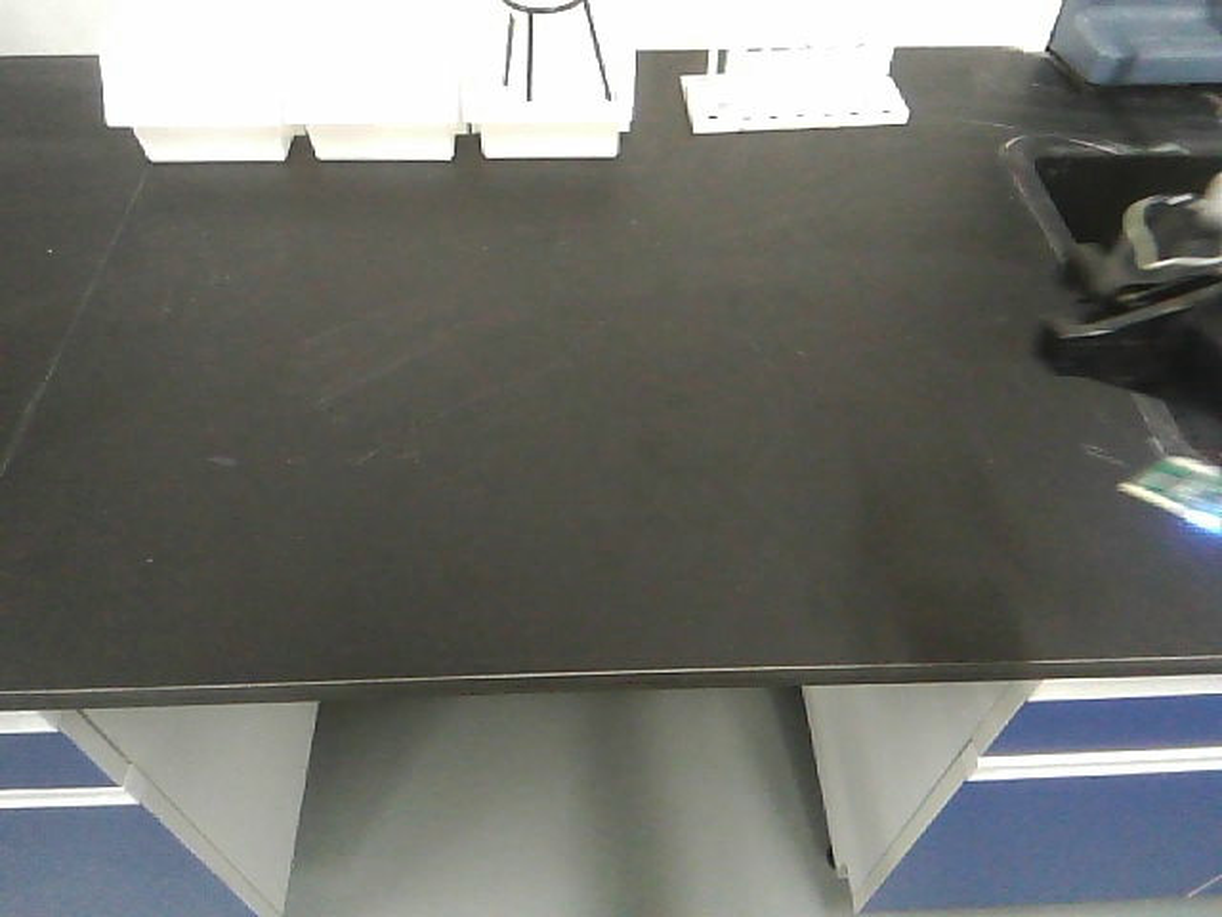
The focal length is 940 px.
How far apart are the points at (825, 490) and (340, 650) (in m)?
0.34
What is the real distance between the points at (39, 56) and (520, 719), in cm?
100.8
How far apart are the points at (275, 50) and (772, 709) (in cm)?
103.9
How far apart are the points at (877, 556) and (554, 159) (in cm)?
50.7
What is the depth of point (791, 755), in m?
1.33
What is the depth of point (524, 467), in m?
0.67
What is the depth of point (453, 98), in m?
0.85
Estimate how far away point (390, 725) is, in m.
1.35
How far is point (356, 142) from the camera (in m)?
0.89
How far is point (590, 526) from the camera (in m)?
0.63
